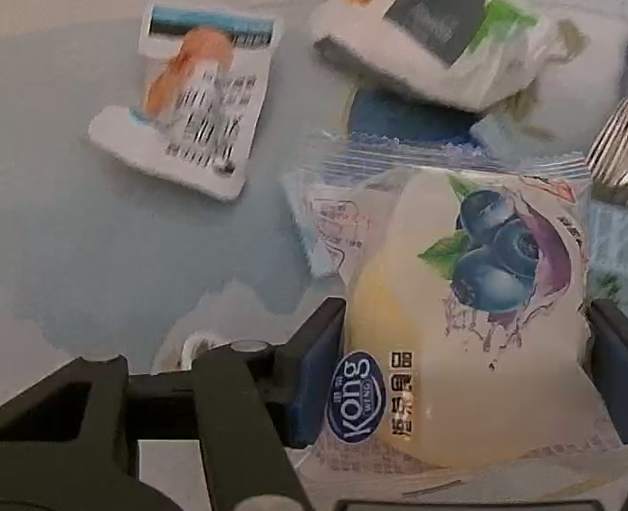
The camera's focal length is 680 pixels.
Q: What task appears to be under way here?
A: The gripper seems to be picking up or moving a wrapped snack.
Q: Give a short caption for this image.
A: Gripper holding a packaged snack
Q: For this photo, is point <381, 36> or the blueberry pouch at <465, 309> closer to the camera? Format: JSON
A: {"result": "blueberry pouch at <465, 309>"}
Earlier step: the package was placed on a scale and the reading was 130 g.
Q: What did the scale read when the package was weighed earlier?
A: 130 g
Q: does point <545, 81> sit closer to the lens than point <104, 207> does
Format: JSON
A: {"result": false}
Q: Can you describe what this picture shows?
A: A dark gripper holds a clear-wrapped, pale yellow snack with blueberries printed on the packaging, above a light surface with other packets scattered on it.
Q: Compared to point <473, 296>, how much farther from the lens is point <374, 60>, in inches? Format: JSON
A: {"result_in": 6.9}
